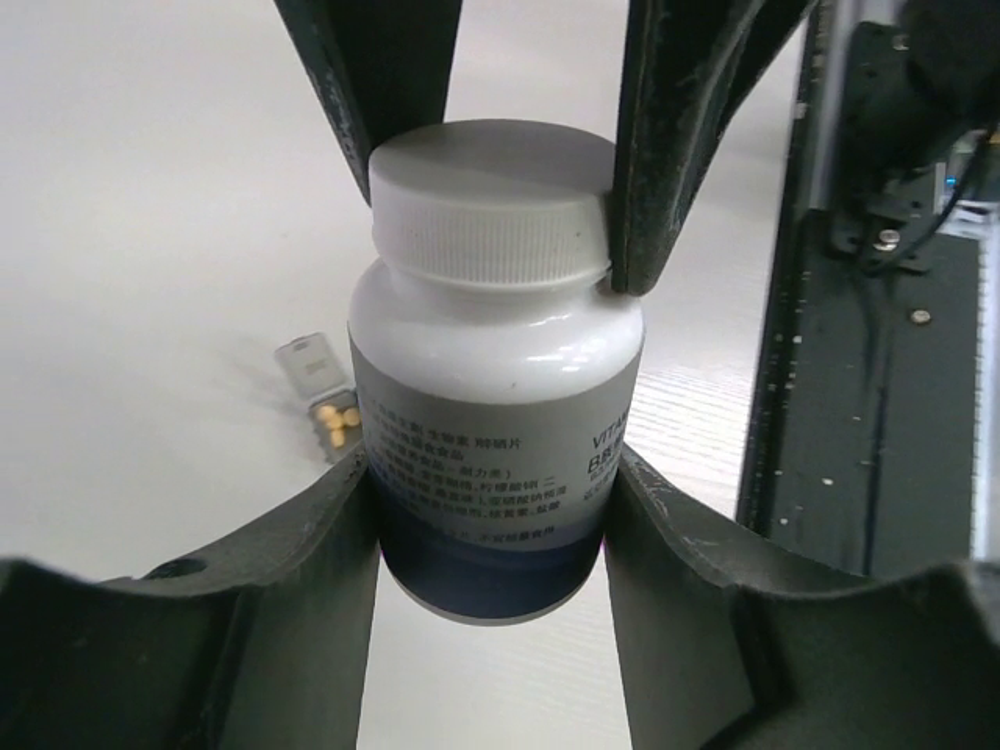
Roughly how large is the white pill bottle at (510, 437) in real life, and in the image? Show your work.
Real size: about 9.4 cm
Edge pixels: (469, 122), (533, 614)
Apparent size = sqrt((533 - 469)^2 + (614 - 122)^2) = 496 px
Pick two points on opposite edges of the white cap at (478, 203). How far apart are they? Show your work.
Real size: about 3.4 cm
Edge pixels: (372, 203), (605, 203)
Apparent size = 605 - 372 = 233 px
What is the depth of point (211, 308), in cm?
37.7
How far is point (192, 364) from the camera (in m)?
0.367
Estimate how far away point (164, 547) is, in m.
0.339
